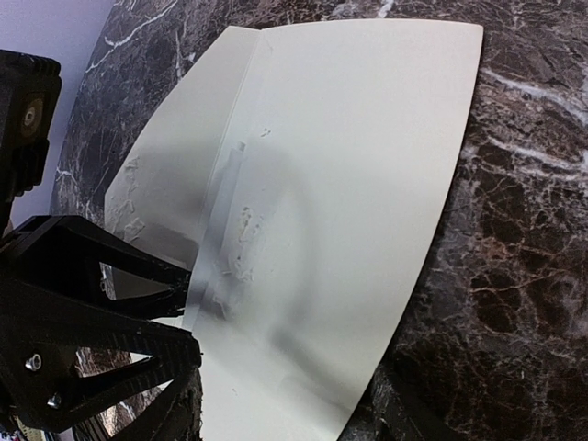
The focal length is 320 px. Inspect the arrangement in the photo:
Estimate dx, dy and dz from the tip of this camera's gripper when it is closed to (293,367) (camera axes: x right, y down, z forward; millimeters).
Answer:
(3, 4, 18)

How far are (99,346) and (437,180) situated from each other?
123mm

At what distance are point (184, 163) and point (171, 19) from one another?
0.495ft

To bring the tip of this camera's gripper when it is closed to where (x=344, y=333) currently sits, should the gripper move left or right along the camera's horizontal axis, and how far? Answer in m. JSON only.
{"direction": "right", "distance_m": 0.020}

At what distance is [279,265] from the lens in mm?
119

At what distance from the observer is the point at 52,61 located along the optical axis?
88 millimetres

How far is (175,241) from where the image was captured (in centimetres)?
16.6

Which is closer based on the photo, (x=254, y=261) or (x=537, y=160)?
(x=537, y=160)

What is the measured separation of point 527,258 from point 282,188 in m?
0.090

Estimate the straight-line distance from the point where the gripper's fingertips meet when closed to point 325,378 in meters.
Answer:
0.018

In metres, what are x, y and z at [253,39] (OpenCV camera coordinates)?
(-0.017, -0.095, 0.147)

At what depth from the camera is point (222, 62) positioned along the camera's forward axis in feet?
0.517

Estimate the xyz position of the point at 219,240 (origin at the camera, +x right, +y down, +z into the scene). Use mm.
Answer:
(-30, 9, 142)

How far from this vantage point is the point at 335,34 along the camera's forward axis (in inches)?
4.57

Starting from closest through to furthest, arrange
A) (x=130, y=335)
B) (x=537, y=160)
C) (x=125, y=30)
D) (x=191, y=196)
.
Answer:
(x=537, y=160) < (x=130, y=335) < (x=191, y=196) < (x=125, y=30)

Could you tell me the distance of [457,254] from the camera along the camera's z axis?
85 millimetres

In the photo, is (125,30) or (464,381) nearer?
(464,381)

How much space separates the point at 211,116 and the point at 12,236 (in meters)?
0.120

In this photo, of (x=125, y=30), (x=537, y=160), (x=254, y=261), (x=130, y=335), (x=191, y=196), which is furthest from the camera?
(x=125, y=30)

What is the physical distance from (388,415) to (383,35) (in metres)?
0.131

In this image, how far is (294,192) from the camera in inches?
4.69

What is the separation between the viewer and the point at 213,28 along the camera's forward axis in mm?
173

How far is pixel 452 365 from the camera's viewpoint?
3.19 inches

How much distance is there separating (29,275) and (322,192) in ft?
0.406

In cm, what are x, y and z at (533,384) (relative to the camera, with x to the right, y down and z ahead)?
(7.3, 4.8, 6.4)

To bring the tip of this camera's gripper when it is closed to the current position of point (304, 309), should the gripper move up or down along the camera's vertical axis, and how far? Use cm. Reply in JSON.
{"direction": "up", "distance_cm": 2.0}

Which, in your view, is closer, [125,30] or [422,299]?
[422,299]
